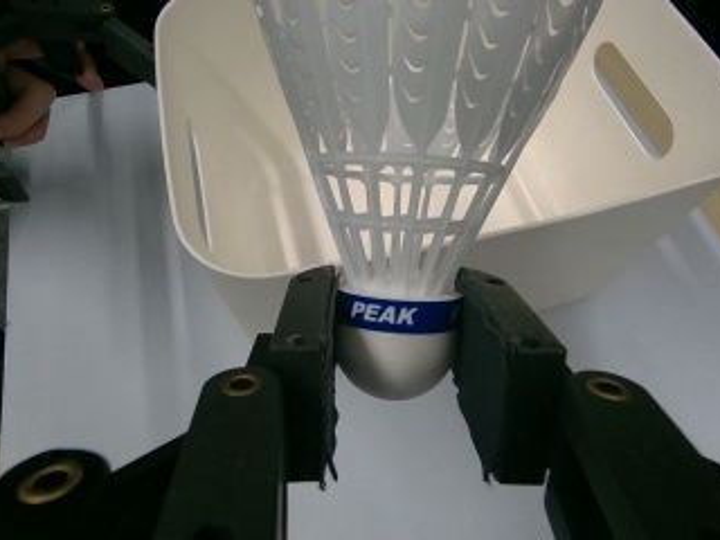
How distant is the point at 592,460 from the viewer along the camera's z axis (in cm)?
5.8

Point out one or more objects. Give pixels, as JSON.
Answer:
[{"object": "shuttlecock", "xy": [410, 203]}, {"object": "bin", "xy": [700, 169]}]

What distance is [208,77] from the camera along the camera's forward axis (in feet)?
0.951

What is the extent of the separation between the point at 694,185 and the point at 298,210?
243 millimetres

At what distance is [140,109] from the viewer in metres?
0.410

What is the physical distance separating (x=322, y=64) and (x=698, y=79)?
26.6cm

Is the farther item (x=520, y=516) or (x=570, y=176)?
(x=570, y=176)

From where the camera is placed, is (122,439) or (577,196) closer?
(122,439)

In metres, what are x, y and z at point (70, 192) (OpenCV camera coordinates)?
(-0.224, -0.060, 0.370)

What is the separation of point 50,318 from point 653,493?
36.5cm

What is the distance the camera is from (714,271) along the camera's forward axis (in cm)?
35.7

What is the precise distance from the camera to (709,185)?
21.2cm

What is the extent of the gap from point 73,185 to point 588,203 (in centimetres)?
38.1

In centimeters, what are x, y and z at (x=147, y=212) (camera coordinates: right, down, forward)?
(-16.1, -4.3, 36.4)

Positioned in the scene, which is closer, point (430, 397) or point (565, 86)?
point (430, 397)

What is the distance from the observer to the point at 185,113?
25.8cm

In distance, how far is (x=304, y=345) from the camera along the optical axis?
73mm

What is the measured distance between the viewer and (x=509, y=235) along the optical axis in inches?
7.54
